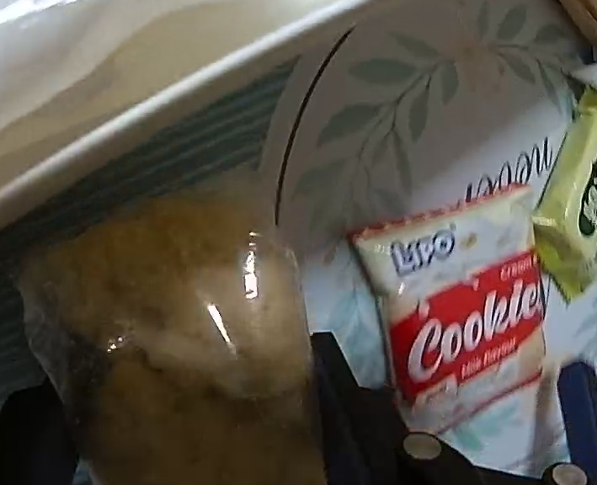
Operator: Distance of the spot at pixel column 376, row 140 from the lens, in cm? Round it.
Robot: 14 centimetres
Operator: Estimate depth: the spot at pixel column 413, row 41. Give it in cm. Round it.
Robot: 14 centimetres
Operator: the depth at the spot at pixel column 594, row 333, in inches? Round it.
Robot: 7 inches
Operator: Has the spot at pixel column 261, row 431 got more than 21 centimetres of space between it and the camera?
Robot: no
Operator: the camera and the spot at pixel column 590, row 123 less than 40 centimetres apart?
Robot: yes
